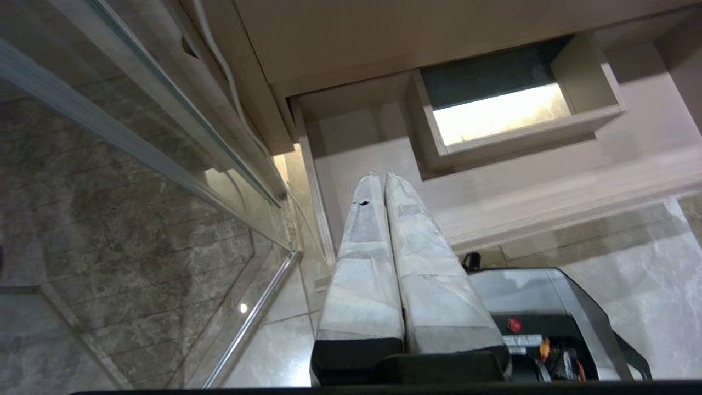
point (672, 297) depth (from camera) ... 0.94 m
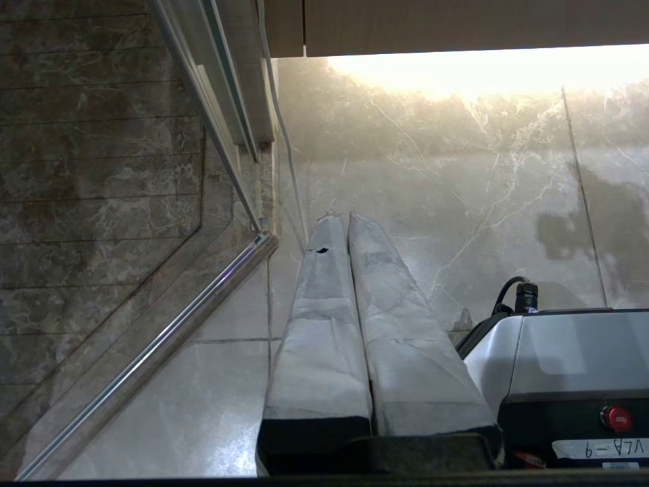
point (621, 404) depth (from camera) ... 0.47 m
